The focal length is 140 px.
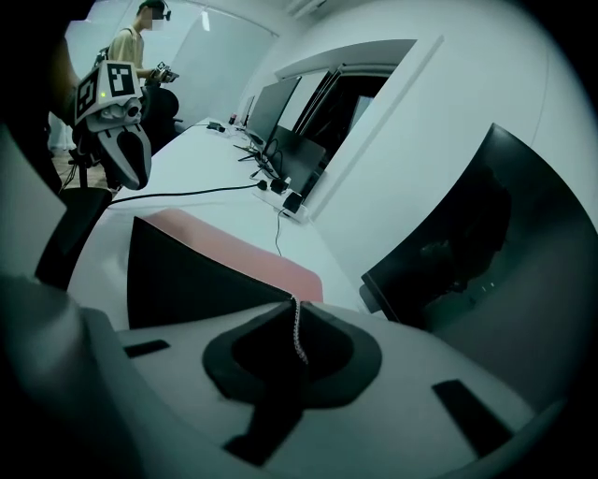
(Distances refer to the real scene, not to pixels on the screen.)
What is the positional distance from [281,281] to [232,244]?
130 mm

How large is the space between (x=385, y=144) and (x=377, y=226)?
304 millimetres

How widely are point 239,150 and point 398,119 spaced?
91.3cm

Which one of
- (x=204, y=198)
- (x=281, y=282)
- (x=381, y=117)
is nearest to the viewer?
(x=281, y=282)

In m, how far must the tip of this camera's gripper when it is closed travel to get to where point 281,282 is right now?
0.182

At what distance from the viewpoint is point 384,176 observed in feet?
1.380

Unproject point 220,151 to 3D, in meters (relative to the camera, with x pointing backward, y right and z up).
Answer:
(-0.662, -0.437, 0.460)

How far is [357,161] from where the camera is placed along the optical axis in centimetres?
50.1

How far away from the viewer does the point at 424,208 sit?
0.325 m

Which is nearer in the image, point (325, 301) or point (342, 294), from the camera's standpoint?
point (325, 301)

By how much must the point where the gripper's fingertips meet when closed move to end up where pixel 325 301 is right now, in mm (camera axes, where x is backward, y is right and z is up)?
(-193, 68, -101)

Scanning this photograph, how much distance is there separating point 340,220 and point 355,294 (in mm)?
290

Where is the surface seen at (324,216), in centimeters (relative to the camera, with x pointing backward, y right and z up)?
(-61.3, 11.5, 7.6)

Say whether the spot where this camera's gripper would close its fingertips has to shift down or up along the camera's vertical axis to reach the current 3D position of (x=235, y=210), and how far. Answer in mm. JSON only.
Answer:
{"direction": "up", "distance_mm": 117}

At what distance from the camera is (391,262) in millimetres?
217

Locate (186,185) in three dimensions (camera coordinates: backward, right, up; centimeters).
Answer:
(-33.7, -32.8, 14.0)

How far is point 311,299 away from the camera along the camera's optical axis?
11.11 inches

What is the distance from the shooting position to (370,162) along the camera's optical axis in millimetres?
460

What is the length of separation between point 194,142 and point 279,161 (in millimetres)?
500

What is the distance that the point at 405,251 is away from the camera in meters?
0.200

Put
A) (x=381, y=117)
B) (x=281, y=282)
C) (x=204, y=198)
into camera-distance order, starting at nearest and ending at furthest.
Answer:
1. (x=281, y=282)
2. (x=204, y=198)
3. (x=381, y=117)

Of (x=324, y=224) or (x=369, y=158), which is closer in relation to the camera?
(x=369, y=158)

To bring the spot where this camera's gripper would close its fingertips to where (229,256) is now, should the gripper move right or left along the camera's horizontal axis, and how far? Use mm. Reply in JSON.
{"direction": "left", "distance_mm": 129}

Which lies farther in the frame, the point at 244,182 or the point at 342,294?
the point at 244,182

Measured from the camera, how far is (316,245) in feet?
1.490

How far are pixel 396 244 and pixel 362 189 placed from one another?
0.763 feet

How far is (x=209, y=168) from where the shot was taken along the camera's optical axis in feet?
1.544
